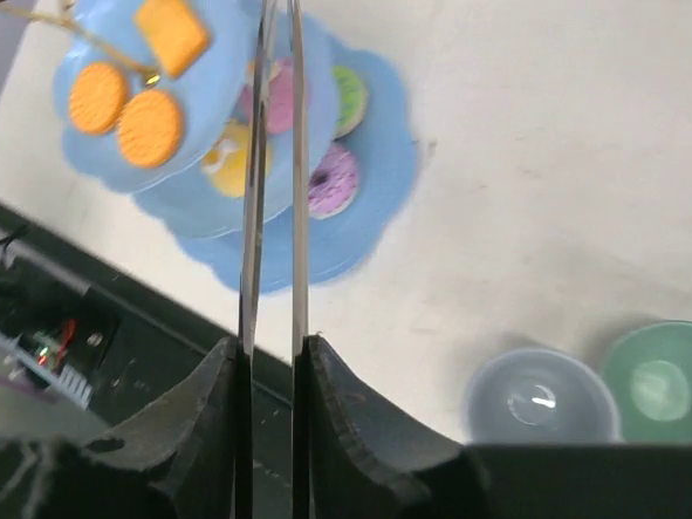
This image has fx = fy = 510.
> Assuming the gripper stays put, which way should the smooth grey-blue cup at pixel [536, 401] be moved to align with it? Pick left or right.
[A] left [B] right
A
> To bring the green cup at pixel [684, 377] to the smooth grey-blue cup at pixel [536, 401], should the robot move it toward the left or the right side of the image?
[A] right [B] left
B
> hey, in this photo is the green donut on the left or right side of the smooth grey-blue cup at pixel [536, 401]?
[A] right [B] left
B
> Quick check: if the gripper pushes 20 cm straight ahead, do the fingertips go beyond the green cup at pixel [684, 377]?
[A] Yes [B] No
A
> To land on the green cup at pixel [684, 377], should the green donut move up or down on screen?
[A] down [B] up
A
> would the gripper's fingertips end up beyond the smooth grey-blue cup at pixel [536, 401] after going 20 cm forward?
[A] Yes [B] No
A
